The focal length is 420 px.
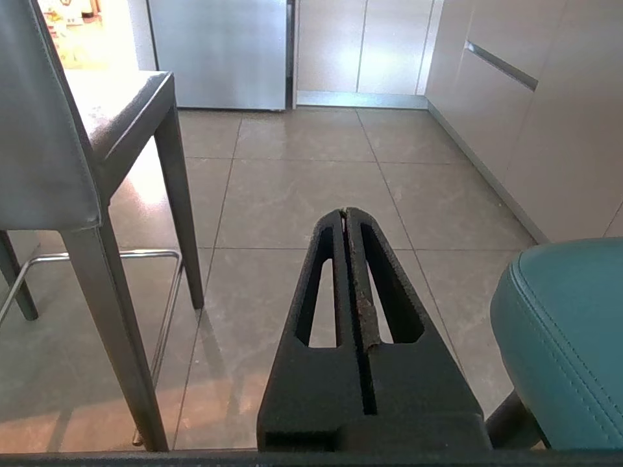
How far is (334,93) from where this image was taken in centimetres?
226.1

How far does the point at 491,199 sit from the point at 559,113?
48.8 cm

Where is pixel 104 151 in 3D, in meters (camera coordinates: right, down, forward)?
(-0.222, -0.088, 0.447)

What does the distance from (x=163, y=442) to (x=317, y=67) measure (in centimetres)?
193.5

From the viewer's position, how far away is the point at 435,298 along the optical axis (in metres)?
1.158

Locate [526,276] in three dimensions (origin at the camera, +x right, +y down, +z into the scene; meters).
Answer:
(0.154, 0.031, 0.295)

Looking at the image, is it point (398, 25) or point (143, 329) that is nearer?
point (143, 329)

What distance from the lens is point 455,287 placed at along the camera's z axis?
1.193 m

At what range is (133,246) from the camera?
126.8cm

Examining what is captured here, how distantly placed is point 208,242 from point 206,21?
1180 mm

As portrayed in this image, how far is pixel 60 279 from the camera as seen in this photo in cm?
112.2

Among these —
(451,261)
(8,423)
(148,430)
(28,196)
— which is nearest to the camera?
(28,196)

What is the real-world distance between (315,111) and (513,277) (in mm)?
2054

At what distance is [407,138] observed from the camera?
2014 mm

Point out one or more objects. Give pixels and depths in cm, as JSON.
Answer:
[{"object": "teal padded stool", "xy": [614, 344], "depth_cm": 23.5}]

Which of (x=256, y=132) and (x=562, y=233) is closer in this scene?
(x=562, y=233)

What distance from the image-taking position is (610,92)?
0.975m

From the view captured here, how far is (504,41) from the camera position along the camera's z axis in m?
1.444
